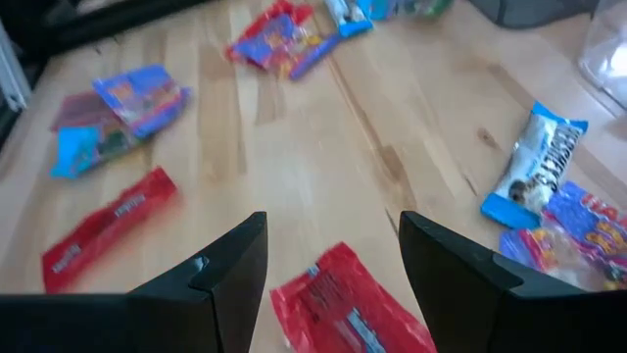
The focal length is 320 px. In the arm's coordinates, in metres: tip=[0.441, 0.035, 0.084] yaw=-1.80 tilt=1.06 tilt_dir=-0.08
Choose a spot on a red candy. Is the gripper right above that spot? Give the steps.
Red candy: pixel (343, 304)
Where the gripper would land: (371, 301)
Error right in the image ≈ -0.015 m
Error up in the image ≈ 0.000 m
Image right, in the arm's axes = (cos(yaw), sin(yaw)) = (cos(-1.80), sin(-1.80)) = (-0.227, -0.974)
Image up, in the arm's axes = (-sin(yaw), cos(yaw)) = (0.974, -0.227)
Move = error right * image right + error up * image up = -0.015 * (-0.227, -0.974) + 0.000 * (0.974, -0.227) = (0.003, 0.015) m
Target = tip + move = (0.441, 0.035) + (0.003, 0.015) = (0.444, 0.050) m
Length of the move = sqrt(0.003^2 + 0.015^2) = 0.015 m
Lined up (within 0.02 m)? 0.015 < 0.02, so yes
